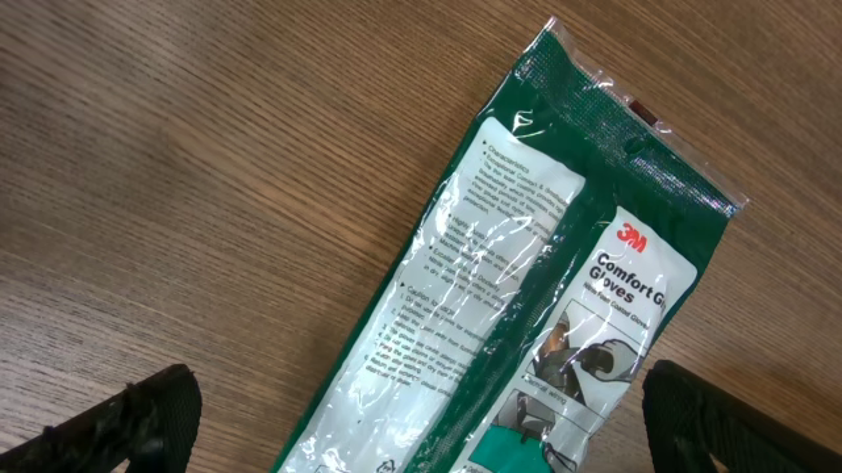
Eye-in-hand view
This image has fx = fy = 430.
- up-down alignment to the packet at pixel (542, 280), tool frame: 2.7 cm down.
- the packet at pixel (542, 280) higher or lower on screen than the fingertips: Higher.
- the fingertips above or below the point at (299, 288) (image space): Below.
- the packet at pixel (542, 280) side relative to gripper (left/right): Right.
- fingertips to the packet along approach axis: 8.9 cm.
